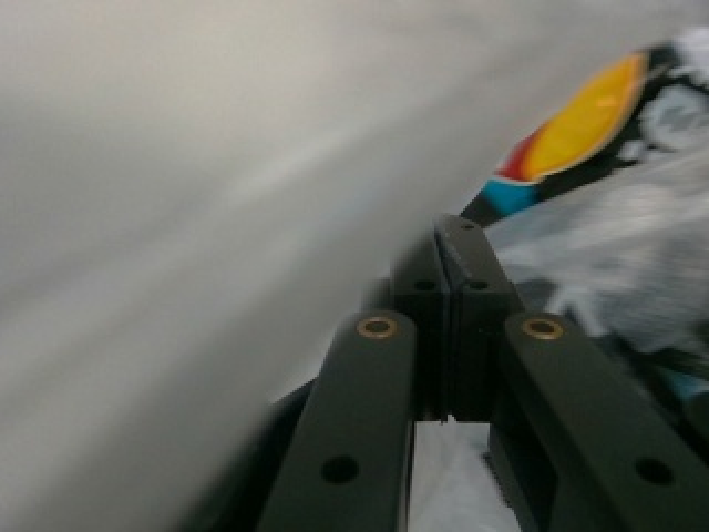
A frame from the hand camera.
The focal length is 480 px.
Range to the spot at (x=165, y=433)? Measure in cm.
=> Around 17.8 cm.
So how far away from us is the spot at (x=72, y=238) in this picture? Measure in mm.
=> It's 211 mm away.
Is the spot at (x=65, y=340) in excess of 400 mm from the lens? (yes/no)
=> no
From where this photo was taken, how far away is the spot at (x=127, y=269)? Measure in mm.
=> It's about 205 mm away.
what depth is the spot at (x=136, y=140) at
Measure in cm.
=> Depth: 23.2 cm.
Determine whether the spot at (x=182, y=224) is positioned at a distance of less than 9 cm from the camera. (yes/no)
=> no
